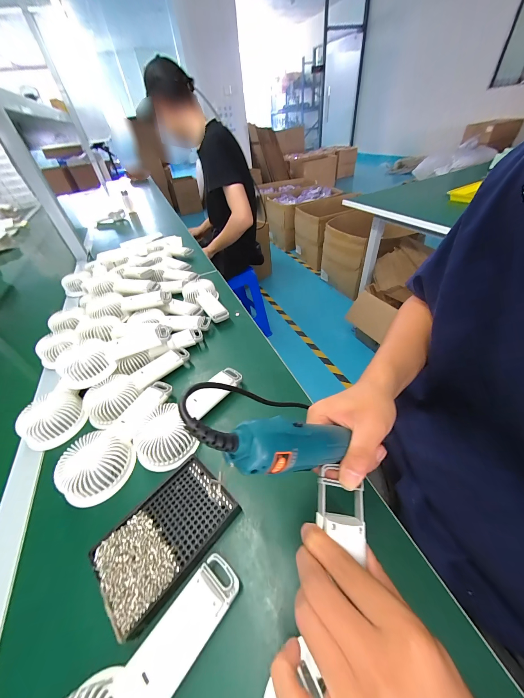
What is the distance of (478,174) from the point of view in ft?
3.946

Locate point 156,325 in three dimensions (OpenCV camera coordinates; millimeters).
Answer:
(-209, -47, 486)

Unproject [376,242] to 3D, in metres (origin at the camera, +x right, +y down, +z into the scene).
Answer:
(0.533, -0.497, 1.142)

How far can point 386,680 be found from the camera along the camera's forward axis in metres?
0.131

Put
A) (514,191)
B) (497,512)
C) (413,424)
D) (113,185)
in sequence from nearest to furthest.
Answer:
(514,191)
(497,512)
(413,424)
(113,185)

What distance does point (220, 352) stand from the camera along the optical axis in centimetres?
49.4

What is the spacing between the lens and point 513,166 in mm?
201

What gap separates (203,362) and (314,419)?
0.929 ft

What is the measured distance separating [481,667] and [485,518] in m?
0.140

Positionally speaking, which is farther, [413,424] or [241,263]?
[241,263]

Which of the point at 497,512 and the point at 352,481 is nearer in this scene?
the point at 352,481

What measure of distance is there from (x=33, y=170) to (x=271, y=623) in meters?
1.175

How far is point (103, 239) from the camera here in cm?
114.0

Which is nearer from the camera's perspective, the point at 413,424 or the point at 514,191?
the point at 514,191

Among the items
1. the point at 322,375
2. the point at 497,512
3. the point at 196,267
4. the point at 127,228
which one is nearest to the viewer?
the point at 497,512

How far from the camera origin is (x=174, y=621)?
0.210 m

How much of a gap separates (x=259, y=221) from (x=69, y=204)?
1681 mm

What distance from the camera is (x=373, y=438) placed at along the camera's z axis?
0.710ft

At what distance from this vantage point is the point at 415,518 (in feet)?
1.036

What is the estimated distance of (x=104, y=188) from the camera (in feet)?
6.593

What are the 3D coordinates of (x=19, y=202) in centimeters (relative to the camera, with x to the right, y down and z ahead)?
(-156.9, -95.0, 159.0)

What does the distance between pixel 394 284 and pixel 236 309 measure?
88.7 centimetres

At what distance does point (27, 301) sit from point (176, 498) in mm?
1816
